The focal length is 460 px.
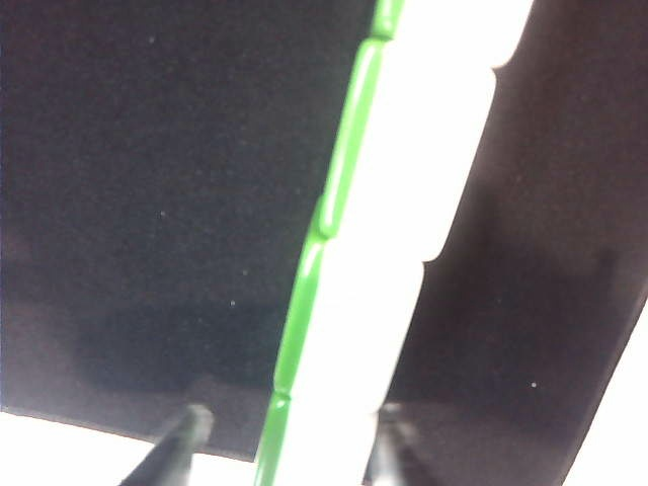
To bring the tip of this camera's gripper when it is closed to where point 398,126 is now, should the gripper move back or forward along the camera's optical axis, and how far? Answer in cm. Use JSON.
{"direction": "back", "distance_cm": 2.1}

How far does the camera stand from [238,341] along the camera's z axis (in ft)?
0.448

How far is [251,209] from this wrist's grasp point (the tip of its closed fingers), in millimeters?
57

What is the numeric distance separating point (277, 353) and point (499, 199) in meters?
0.077

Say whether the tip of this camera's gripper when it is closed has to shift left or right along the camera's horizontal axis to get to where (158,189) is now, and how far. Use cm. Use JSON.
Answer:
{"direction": "left", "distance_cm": 3.7}

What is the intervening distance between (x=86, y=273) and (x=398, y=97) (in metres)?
0.105

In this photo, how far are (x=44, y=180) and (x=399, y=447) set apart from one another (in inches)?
4.40

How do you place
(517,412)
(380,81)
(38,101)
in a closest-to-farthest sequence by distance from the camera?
(380,81) → (38,101) → (517,412)

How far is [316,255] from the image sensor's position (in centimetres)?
8.2

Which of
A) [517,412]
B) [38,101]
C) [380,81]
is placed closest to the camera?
[380,81]

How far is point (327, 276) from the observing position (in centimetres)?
8.2

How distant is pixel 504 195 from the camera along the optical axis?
0.120 meters

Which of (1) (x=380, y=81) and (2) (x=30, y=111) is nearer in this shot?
(1) (x=380, y=81)

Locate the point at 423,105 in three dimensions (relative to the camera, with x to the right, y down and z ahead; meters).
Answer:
(0.015, -0.022, 0.073)

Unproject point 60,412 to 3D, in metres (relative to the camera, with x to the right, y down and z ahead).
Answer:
(-0.088, 0.054, 0.148)

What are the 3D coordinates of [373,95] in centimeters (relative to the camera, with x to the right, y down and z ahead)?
(0.6, -2.4, 7.3)

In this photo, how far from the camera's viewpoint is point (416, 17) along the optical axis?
0.228 ft

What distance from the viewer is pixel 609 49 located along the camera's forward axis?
0.357 feet

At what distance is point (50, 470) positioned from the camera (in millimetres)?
159

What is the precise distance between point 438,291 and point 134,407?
0.102 metres

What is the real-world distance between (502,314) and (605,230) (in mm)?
35

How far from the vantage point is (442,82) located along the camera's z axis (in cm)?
7.2

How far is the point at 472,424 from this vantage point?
14.3 cm

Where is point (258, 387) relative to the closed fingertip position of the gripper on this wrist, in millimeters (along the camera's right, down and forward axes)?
(-13, 6, 46)

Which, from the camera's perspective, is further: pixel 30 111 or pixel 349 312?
pixel 30 111

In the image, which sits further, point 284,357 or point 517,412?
point 517,412

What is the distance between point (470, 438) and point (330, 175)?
0.107m
